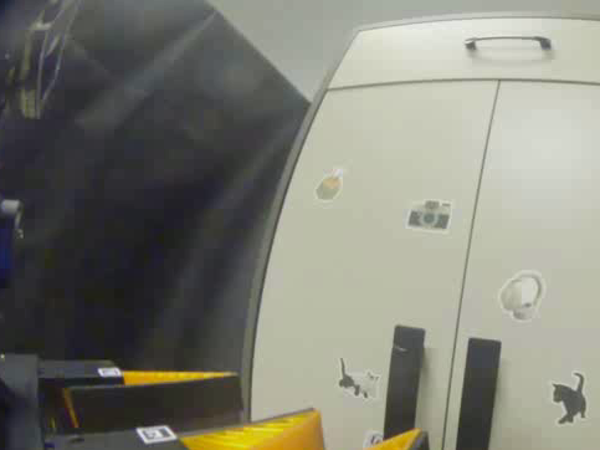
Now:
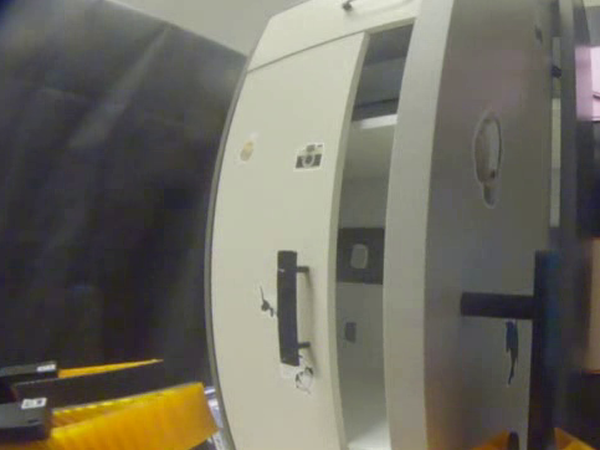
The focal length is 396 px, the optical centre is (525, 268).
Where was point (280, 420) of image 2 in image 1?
out of view
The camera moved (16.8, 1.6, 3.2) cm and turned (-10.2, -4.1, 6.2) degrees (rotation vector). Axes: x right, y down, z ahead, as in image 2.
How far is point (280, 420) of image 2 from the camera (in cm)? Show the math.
In image 1: out of view, so can't triangulate
Depth by eye ≈ 39.5 cm
